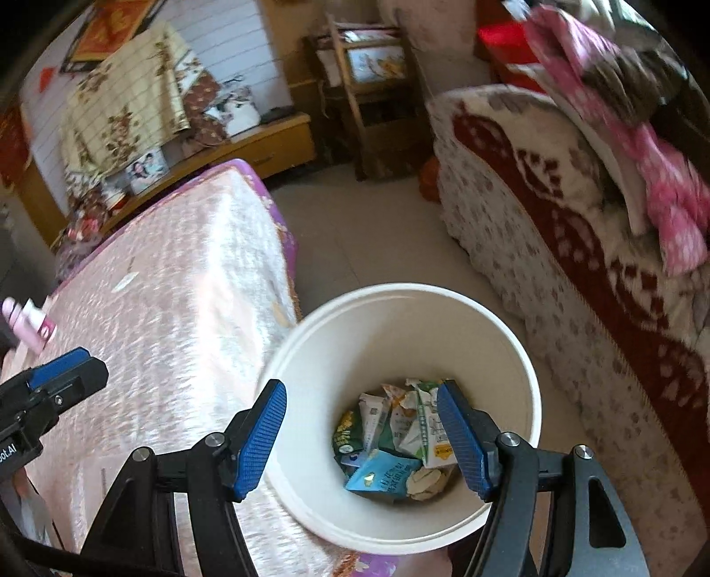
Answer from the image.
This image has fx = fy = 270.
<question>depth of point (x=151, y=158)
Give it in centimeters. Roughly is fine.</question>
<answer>103</answer>
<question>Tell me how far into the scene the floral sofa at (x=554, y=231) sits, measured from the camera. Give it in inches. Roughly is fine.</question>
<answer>13</answer>
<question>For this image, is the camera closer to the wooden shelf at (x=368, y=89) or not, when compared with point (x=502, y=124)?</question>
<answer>No.</answer>
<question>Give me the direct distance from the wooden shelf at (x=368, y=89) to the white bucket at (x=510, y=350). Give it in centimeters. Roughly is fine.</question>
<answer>128</answer>
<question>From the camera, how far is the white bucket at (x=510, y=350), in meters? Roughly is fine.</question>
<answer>0.24</answer>
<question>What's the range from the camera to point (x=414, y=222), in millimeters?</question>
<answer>978</answer>
